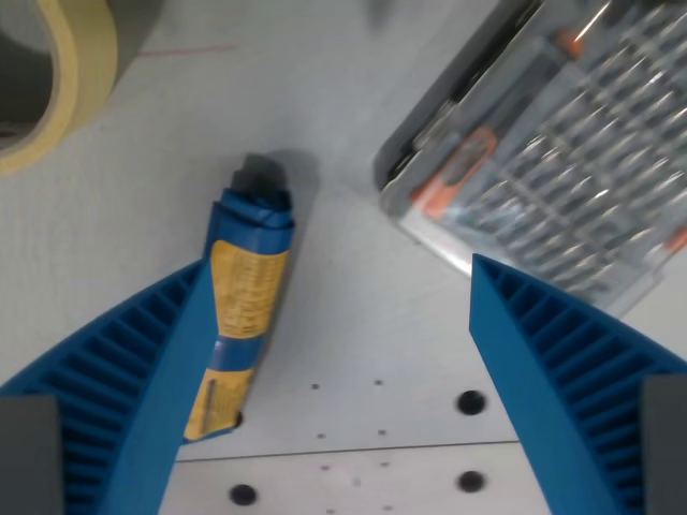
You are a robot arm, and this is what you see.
what is distance between the surface at 313,484 and the surface at 231,208
(Unit: cm) No need to be exact. Answer in JSON.
=> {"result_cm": 20}
Quick one: depth of the surface at 216,68 in cm? No need to be exact. Answer in JSON.
=> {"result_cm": 29}
What's the distance between the surface at 288,64 and the surface at 216,68 in cm? No need to be exact. Answer in JSON.
=> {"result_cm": 3}
What depth would a depth sensor at the camera report for the surface at 117,283 in cm? No need to be exact. Answer in JSON.
=> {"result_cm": 34}
